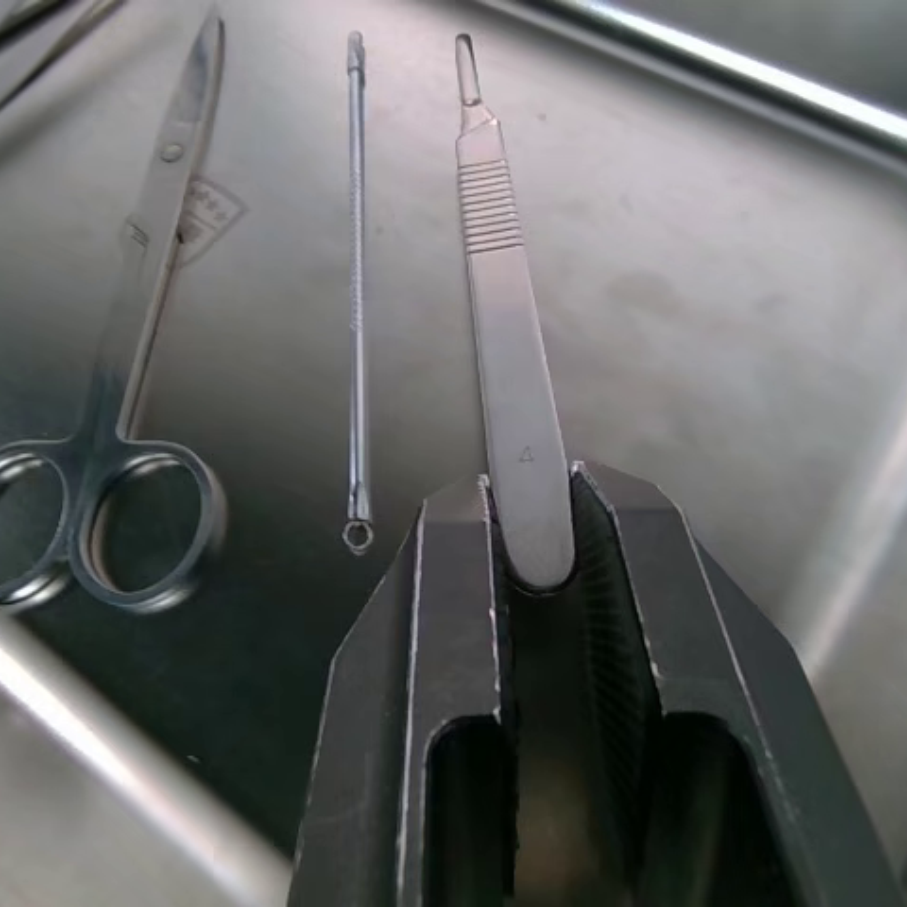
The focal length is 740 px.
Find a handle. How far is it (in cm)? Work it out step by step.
Location: (142, 458)
Endpoints: (120, 607), (175, 444)
Apparent size = √((175 - 120)² + (607 - 444)²) = 172 px
True size ≈ 2.7 cm
Distance = focal length · true size / apparent size = 740 · 2.7 / 172 = 11.6 cm
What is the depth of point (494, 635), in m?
0.065
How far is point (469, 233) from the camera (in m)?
0.133
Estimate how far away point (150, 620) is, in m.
0.110
